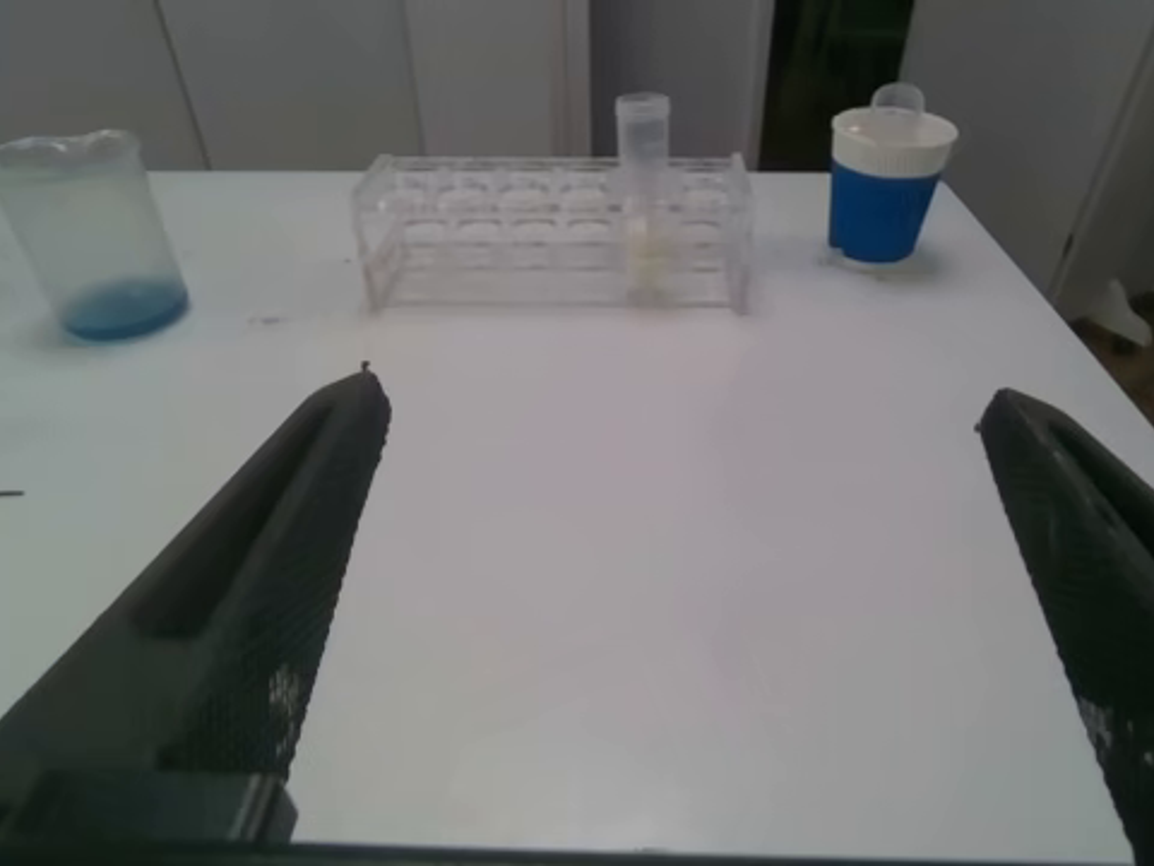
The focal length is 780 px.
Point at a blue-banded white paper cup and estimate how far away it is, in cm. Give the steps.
Pixel: (895, 140)
Opposite edges: (889, 261), (895, 85)
Size in the image = √((895 - 889)² + (261 - 85)²) = 176 px
True size ≈ 11.2 cm
Depth = focal length · true size / size in the image = 780 · 11.2 / 176 = 49.6 cm
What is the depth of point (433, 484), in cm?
36.9
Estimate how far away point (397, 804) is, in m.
0.253
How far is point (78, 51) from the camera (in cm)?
125.9
